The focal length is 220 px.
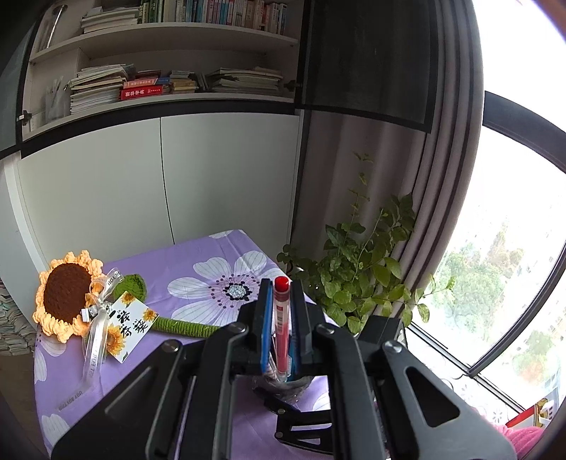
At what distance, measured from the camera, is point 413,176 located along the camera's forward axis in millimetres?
574

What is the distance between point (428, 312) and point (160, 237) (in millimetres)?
934

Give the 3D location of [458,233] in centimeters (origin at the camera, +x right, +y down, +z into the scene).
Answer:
(63.9, 0.6, 60.3)

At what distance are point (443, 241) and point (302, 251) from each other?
26.79 inches

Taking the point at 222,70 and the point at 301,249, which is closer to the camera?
the point at 222,70

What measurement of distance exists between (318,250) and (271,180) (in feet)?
1.277

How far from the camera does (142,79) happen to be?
0.490 meters

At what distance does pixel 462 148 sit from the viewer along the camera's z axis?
41.7 cm

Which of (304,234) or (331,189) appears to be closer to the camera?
(331,189)

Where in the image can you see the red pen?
[281,329]

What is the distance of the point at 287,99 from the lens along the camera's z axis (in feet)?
2.359

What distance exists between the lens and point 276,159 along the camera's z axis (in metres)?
0.804

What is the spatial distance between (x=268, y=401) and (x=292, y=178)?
827mm

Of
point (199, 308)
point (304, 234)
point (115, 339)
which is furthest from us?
point (304, 234)

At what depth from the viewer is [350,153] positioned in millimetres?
726

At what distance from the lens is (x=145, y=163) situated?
51.9 centimetres

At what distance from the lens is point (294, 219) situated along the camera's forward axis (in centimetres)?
105.3

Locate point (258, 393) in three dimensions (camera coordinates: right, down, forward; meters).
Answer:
(-0.027, 0.172, 0.182)
